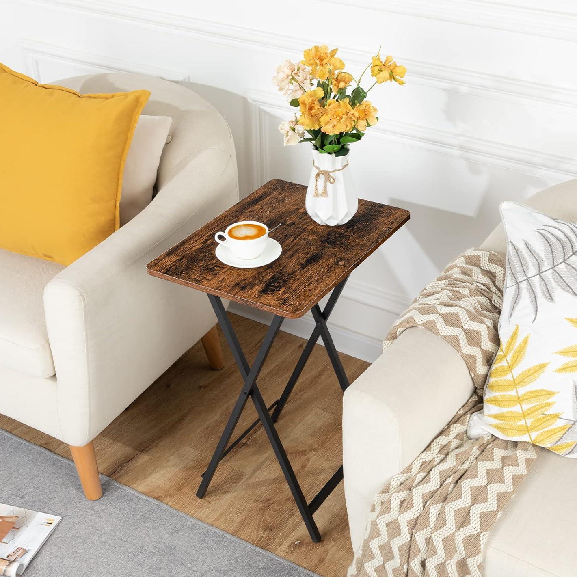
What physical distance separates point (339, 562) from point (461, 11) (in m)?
1.36

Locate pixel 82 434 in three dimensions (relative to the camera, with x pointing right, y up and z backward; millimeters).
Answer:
(-496, -351, -1727)

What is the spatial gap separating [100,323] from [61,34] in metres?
1.40

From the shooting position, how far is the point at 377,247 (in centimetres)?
165

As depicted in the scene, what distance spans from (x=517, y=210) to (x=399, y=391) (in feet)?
1.58

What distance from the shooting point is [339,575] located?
1667mm

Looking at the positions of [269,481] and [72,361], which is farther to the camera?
[269,481]

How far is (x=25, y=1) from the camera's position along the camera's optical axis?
8.41ft

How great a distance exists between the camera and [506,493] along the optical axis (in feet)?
4.13

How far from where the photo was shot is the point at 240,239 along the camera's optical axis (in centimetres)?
158

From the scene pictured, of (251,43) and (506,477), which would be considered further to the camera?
(251,43)

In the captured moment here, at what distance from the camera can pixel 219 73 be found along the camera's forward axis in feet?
7.34

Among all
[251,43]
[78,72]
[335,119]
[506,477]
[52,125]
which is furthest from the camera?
[78,72]

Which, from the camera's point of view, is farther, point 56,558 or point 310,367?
point 310,367

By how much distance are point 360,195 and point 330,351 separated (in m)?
0.53

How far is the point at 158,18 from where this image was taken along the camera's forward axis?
7.43ft

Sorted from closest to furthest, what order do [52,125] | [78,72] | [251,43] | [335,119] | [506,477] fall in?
[506,477], [335,119], [52,125], [251,43], [78,72]

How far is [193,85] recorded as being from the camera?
7.54 feet

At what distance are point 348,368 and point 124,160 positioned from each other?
999 mm

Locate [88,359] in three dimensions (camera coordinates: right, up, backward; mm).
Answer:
(-457, -162, -1637)

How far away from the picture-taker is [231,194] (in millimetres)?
1994

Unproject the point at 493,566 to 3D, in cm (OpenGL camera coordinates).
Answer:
(34, -46, -120)

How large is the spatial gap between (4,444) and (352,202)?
1205 mm
